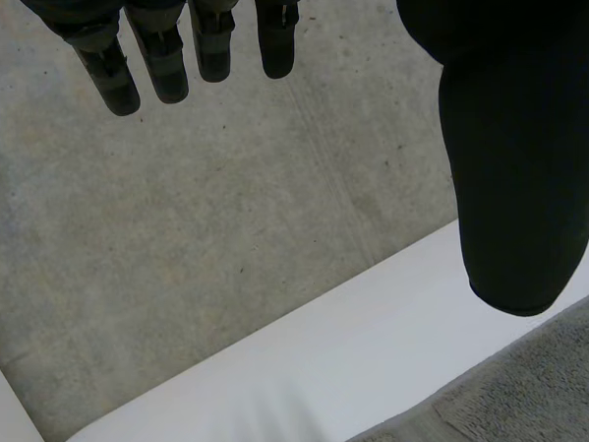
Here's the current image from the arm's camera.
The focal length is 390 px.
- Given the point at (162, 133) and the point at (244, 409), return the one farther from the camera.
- The point at (162, 133)
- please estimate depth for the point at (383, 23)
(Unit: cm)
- 67.6 centimeters
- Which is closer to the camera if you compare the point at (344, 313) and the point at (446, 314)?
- The point at (446, 314)
